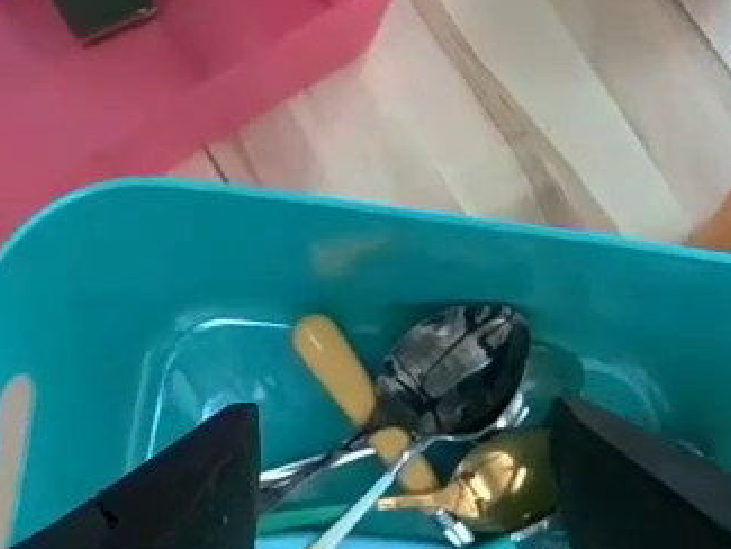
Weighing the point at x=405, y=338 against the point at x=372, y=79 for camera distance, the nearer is the point at x=405, y=338.
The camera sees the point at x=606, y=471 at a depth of 9 cm.
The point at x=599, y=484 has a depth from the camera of 9 cm.
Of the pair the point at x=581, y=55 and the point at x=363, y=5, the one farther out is the point at x=581, y=55.
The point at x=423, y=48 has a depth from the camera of 35 cm.
